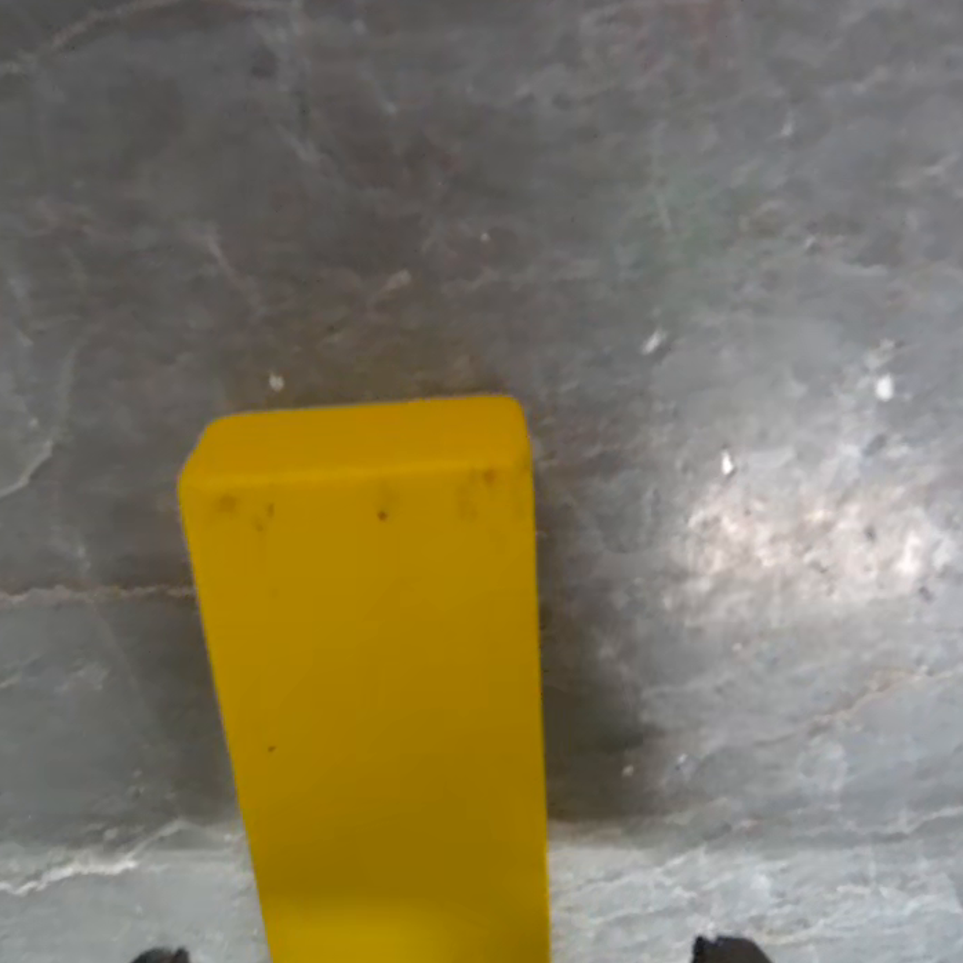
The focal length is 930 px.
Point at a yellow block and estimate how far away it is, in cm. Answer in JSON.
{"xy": [356, 512], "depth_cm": 7.5}
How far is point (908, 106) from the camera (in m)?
0.08
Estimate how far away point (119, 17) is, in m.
0.08
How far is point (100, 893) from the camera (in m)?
0.11
